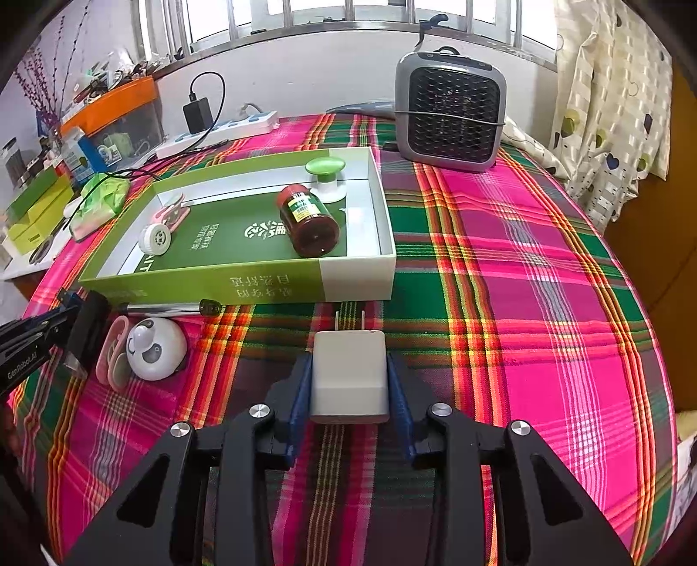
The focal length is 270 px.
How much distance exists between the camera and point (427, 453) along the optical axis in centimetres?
6.4

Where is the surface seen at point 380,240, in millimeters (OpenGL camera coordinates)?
(23, 35, -176)

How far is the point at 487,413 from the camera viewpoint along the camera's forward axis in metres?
0.107

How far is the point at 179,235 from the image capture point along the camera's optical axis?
205 mm

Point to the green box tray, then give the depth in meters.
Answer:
(279, 285), 0.140 meters

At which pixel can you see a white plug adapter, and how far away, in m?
[350, 377], 0.105 m

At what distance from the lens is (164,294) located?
0.142 meters

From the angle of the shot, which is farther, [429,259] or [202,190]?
[202,190]

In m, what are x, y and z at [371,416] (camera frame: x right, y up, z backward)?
(0.010, -0.050, -0.099)

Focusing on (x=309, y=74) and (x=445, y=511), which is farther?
(x=309, y=74)

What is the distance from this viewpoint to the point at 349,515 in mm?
84

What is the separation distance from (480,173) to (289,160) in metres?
0.210

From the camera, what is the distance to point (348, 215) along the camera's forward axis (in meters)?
0.204

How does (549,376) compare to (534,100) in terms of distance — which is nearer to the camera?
(549,376)

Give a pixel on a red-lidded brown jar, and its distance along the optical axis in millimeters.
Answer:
(309, 220), 154 millimeters

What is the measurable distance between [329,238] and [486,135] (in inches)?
8.06

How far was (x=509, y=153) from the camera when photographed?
31.9cm

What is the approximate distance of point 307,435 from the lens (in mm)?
108

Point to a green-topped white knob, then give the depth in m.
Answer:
(326, 172), 0.194 m

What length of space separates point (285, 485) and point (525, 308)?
0.546 ft

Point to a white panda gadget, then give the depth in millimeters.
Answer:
(153,348), 117 millimeters

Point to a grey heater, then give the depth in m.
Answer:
[450,111], 0.205 m

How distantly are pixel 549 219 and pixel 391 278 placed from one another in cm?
20.2
